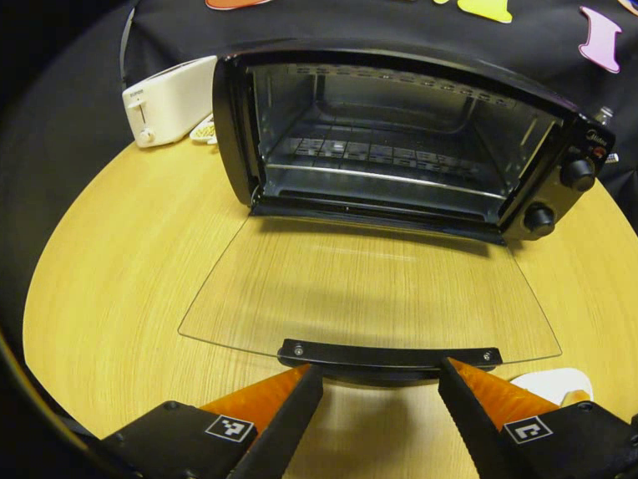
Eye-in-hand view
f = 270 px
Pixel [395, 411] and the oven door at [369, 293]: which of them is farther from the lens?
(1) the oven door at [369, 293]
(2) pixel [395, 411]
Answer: 1
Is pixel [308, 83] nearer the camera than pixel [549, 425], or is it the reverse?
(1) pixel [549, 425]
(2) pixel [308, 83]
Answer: 1
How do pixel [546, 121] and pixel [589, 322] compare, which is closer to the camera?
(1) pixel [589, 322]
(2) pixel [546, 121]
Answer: 2
